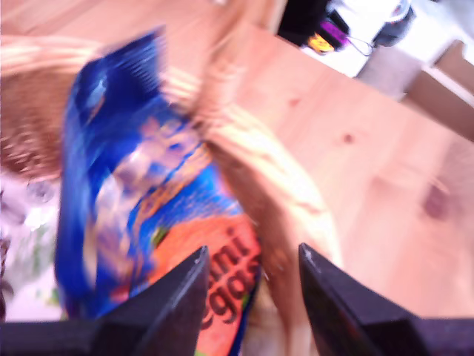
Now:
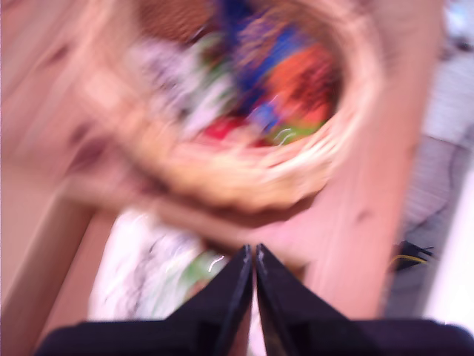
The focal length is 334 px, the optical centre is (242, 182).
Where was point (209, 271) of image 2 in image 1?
out of view
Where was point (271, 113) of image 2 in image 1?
out of view
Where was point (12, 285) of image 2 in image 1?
out of view
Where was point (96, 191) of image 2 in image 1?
out of view
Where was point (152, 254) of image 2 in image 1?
out of view
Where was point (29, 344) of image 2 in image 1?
out of view
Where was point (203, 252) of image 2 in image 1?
out of view
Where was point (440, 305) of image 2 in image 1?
out of view
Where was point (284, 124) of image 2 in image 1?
out of view
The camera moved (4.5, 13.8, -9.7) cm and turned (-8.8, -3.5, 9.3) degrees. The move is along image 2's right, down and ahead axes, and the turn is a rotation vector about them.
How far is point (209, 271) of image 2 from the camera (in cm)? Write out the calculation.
In image 1: out of view, so can't triangulate
Depth by eye ≈ 26.1 cm
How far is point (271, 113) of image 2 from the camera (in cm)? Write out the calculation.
In image 1: out of view, so can't triangulate
Depth by eye ≈ 26.4 cm
